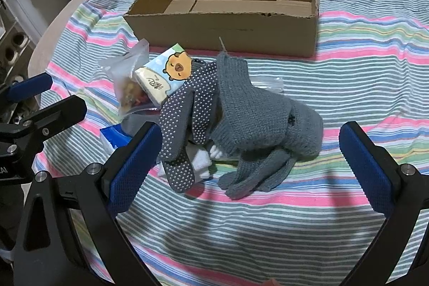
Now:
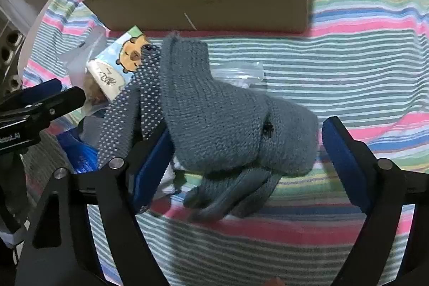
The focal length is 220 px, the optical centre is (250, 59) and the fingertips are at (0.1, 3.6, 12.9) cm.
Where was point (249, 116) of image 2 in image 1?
[280, 110]
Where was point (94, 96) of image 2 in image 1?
[135, 99]
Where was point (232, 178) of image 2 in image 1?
[262, 159]
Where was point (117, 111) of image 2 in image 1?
[174, 107]
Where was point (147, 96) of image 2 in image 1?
[199, 97]
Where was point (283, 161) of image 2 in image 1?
[301, 143]
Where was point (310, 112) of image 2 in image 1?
[317, 113]
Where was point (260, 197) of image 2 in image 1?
[281, 176]
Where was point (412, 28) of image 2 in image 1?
[395, 54]
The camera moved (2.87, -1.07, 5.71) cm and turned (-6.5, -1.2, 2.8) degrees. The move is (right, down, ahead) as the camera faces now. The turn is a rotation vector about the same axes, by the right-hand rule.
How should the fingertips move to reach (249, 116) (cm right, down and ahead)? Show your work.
In image 1: (280, 110)
Lens distortion: small
With the camera's turn undone = (280, 110) rotated by (6.5, 1.2, -2.8) degrees = (286, 83)
Parallax in x = 286 − 249 = 37 px
Pixels from centre = 286 − 250 = 36 px
Depth = (focal length × move right − pixels from centre × move ahead) / parallax = (220 × 2.87 − 36 × 5.71) / 37 = (631.4 − 205.56) / 37 = 425.84 / 37 = 11.5 cm
Right of the camera = (x − centre x) × depth / focal length = (249 − 250) × 11.5 / 220 = -0.1 cm
Down from the camera = (y − centre y) × depth / focal length = (116 − 59) × 11.5 / 220 = 3.0 cm
From the fingertips = (right, down, depth) − fingertips = (-0.1, 3.0, 11.5) − (0.1, 3.6, 12.9) = (-0.2, -0.6, -1.4) cm
Is that point where the fingertips would close? yes
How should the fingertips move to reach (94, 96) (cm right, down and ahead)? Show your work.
In image 1: (135, 99)
Lens distortion: too large to triangulate
Depth by eye ≈ 17.7 cm
Right of the camera ≈ -15.6 cm
Down from the camera ≈ 3.7 cm
From the fingertips = (right, down, depth) − fingertips = (-15.6, 3.7, 17.7) − (0.1, 3.6, 12.9) = (-15.7, 0.1, 4.8) cm
Is that point where the fingertips would close? no
